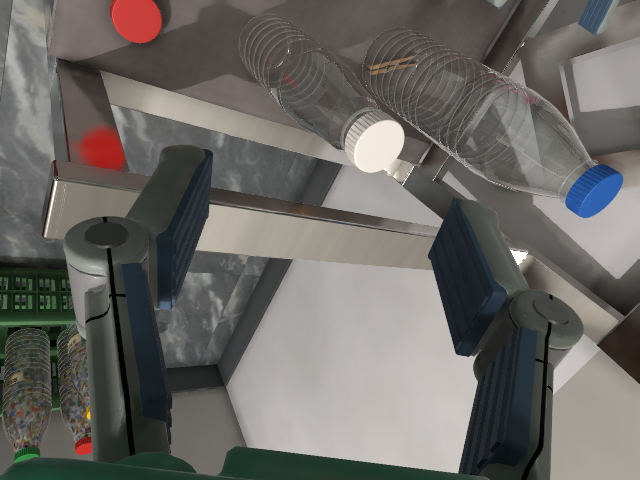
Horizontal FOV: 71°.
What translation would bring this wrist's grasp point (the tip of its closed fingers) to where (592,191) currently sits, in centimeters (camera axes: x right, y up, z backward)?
(20.7, 3.2, -21.5)

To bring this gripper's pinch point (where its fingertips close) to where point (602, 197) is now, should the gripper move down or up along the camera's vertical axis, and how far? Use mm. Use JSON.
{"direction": "up", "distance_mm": 29}

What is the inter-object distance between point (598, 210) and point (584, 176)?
0.04 metres

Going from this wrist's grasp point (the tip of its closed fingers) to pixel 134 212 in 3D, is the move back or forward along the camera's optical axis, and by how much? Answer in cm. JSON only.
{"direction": "back", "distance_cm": 3.2}

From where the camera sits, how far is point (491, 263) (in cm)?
10.7

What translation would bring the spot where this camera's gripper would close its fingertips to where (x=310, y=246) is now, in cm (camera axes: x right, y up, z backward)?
(-1.1, -1.1, -27.8)

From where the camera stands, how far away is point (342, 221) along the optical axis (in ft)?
1.33

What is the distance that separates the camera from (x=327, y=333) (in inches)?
41.98

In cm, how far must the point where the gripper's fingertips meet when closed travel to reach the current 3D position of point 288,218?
24.7

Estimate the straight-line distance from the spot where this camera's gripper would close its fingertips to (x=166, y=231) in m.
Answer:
0.05

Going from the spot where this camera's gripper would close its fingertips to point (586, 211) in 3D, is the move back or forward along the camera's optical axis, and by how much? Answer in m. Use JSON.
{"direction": "forward", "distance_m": 0.231}

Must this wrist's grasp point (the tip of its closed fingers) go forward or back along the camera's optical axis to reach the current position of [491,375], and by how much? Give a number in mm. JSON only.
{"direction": "back", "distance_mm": 32}

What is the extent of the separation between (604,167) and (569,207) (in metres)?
0.04

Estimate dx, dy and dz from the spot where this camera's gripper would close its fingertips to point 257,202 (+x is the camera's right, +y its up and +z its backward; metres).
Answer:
(-0.053, 0.026, -0.234)

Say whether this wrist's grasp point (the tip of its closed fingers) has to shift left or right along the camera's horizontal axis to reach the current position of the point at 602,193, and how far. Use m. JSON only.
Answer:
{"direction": "right", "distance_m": 0.220}

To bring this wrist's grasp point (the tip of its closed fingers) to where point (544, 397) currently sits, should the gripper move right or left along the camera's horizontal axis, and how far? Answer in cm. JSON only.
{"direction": "right", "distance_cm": 3.6}

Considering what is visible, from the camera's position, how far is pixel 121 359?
0.217 feet

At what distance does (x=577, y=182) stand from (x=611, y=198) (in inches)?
1.58

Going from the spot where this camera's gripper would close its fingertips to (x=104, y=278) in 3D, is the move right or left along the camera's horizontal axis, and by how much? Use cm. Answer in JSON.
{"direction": "left", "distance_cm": 4.2}

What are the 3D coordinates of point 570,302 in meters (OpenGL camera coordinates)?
(0.325, -0.081, -0.578)
